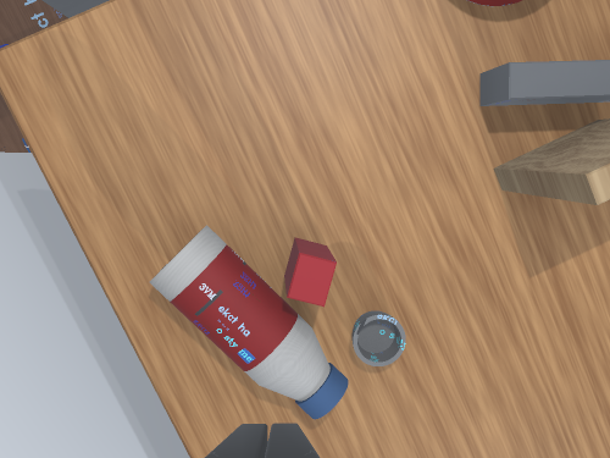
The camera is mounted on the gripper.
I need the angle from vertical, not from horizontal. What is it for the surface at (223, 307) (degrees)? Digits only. 87
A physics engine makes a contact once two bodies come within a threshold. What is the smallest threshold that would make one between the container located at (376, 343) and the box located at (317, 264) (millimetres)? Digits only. 32
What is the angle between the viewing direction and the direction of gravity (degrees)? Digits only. 8
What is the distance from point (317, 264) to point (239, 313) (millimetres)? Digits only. 50
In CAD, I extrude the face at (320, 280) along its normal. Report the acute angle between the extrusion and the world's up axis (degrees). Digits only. 0
